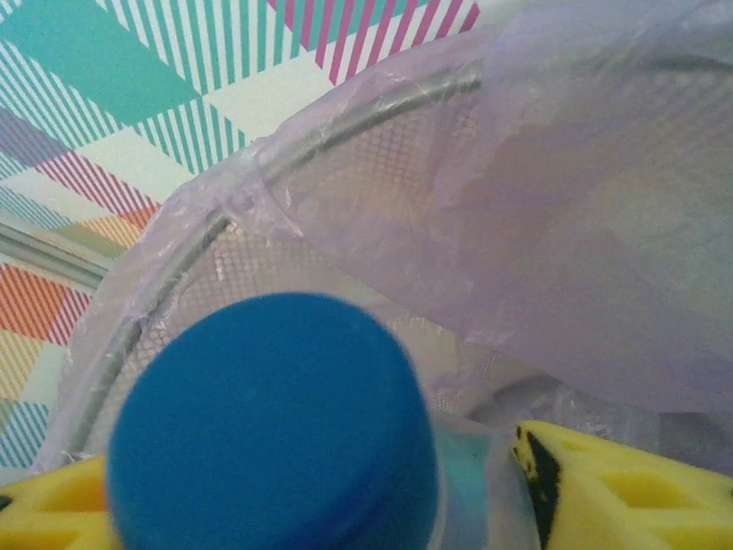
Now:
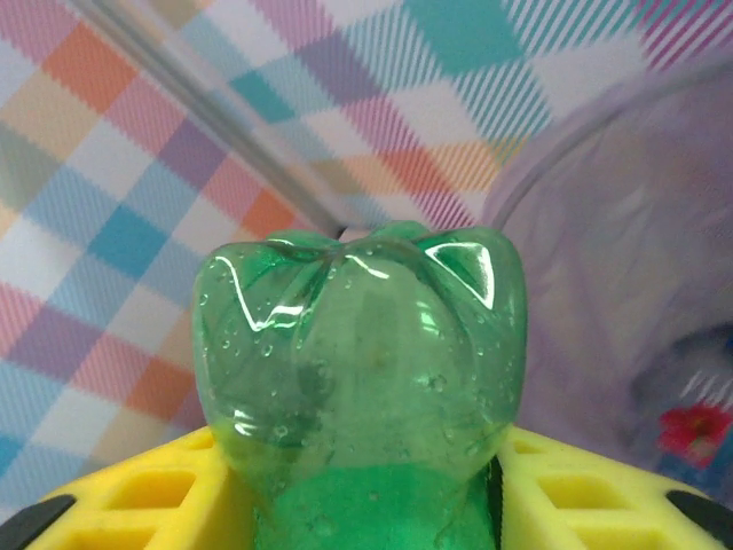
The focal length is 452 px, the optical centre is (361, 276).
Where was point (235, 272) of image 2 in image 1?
moved
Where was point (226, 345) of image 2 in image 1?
moved
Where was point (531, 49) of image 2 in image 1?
[199, 85]
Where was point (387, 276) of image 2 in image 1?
moved
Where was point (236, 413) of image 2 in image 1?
moved
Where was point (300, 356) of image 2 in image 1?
moved
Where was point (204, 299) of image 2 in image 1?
moved
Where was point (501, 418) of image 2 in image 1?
moved
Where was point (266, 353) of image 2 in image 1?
moved
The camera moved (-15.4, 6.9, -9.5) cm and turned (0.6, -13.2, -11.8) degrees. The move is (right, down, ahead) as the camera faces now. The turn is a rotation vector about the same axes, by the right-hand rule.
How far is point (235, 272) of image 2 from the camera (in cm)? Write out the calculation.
Match in image 1: it moved, so can't triangulate
Estimated depth: about 7.3 cm
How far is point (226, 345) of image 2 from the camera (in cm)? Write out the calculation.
Match in image 1: it moved, so can't triangulate
Estimated depth: about 7.0 cm
